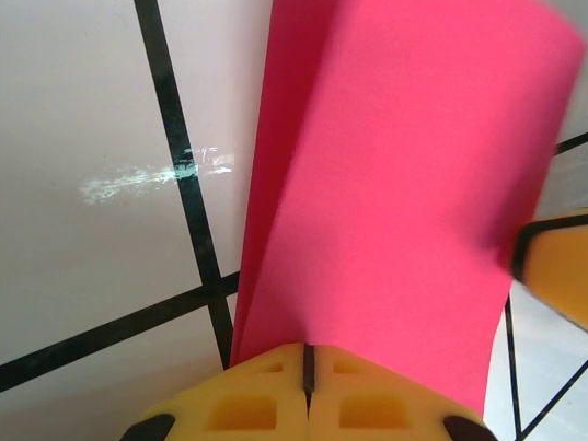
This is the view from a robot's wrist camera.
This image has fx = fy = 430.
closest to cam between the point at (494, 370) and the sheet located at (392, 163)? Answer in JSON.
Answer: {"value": "sheet located at (392, 163)"}
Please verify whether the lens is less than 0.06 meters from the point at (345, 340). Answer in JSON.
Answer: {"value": false}
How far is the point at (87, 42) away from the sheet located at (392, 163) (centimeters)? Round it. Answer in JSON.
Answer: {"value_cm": 7}
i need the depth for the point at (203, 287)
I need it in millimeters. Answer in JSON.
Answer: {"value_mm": 82}
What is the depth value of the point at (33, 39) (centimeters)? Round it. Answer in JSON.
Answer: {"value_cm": 6}
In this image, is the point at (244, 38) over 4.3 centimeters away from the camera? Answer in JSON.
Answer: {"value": true}
